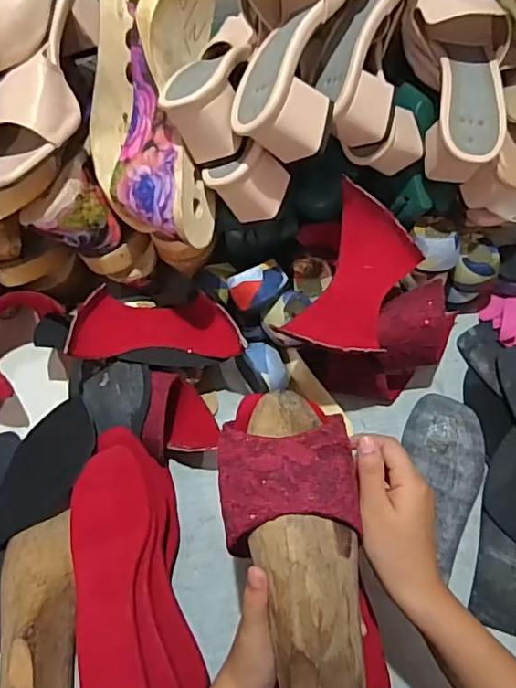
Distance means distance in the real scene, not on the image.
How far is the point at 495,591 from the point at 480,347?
0.247 metres

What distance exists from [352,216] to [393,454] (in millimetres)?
245

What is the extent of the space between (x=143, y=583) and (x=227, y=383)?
0.730ft

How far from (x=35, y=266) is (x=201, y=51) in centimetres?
26.0

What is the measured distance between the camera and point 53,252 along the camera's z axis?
56.1 centimetres

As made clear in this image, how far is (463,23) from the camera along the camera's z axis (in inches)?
20.65

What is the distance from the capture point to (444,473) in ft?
1.855

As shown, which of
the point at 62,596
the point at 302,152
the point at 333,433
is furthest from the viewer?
the point at 62,596

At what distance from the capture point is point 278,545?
1.173 feet

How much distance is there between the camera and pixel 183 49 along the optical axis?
1.648 ft

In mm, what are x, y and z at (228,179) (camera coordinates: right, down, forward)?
(-24, -135, 458)

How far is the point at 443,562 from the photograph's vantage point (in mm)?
532

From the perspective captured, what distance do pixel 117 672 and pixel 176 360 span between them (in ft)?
0.918

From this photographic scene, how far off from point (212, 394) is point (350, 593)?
0.293m

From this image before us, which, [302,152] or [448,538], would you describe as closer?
[302,152]

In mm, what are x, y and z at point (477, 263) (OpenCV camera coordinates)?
(230, -84, 580)

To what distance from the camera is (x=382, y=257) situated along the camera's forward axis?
54.2cm

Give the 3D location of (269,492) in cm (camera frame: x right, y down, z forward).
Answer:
(0.8, 9.9, 37.3)

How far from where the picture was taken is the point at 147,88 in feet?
1.557

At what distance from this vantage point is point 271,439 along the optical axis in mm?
387

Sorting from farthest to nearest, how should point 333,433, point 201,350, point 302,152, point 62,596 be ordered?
point 201,350 > point 62,596 > point 302,152 > point 333,433

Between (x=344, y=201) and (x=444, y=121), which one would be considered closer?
(x=444, y=121)

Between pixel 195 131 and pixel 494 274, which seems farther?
pixel 494 274
